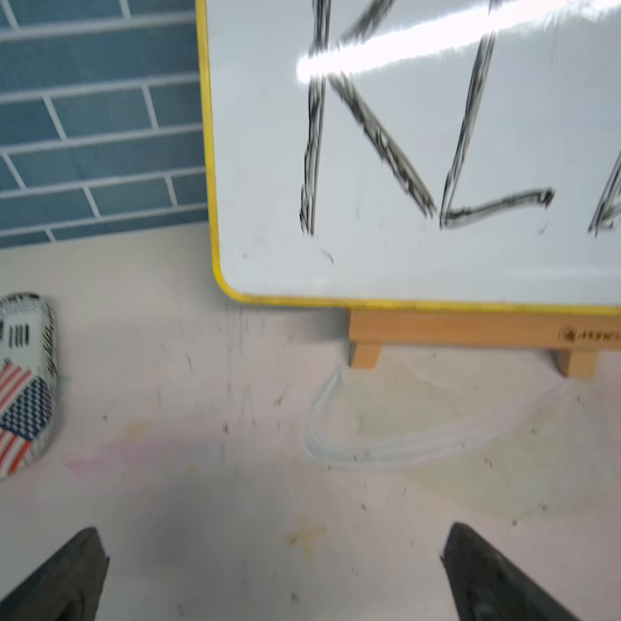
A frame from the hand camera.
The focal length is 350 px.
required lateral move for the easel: right
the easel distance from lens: 0.218 m
